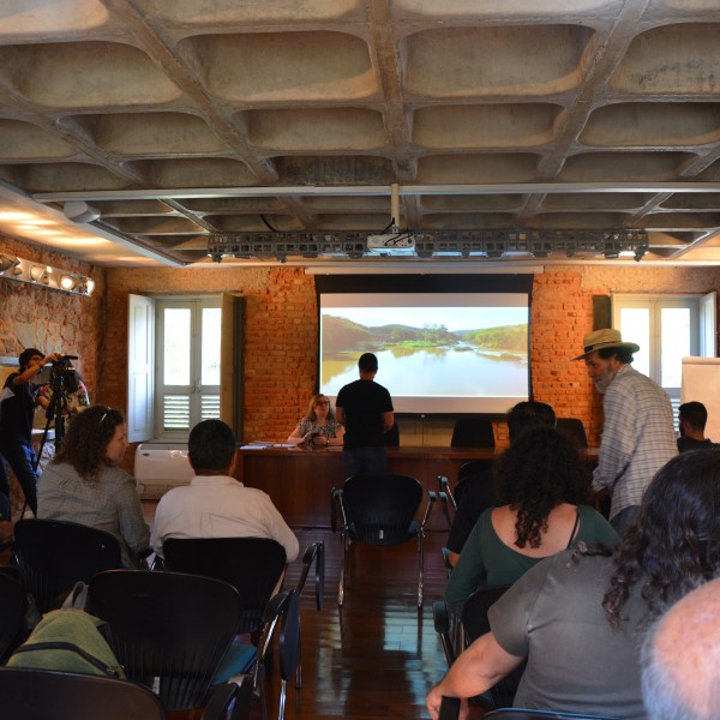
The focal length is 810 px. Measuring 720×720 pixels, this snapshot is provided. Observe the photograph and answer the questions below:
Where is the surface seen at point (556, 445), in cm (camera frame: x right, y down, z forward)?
(65, 29, 269)

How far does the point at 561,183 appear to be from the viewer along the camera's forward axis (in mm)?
6121

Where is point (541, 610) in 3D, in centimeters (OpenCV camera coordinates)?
(35, 48, 157)

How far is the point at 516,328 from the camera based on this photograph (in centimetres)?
1009

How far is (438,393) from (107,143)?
5.81 metres

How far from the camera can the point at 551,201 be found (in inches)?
278

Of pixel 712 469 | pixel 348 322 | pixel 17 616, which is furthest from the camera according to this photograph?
pixel 348 322

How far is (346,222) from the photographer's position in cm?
826

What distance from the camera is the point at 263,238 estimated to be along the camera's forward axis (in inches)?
317

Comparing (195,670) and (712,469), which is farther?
(195,670)

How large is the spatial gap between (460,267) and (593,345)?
5702 mm

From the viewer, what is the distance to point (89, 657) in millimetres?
1514

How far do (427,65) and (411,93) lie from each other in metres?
0.17

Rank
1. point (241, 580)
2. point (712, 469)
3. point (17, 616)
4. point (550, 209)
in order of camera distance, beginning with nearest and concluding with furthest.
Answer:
1. point (712, 469)
2. point (17, 616)
3. point (241, 580)
4. point (550, 209)

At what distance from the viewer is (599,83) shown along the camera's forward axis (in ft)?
13.6

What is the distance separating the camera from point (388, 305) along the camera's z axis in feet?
33.5

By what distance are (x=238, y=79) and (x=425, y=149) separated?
1.48 meters

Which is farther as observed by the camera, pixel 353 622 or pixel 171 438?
pixel 171 438

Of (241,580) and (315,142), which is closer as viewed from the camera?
(241,580)

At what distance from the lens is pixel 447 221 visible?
8.15m

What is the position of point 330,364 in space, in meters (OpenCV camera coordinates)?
(-0.37, 0.05, 10.28)

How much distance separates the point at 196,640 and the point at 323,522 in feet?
16.6

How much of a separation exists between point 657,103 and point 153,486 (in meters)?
7.31
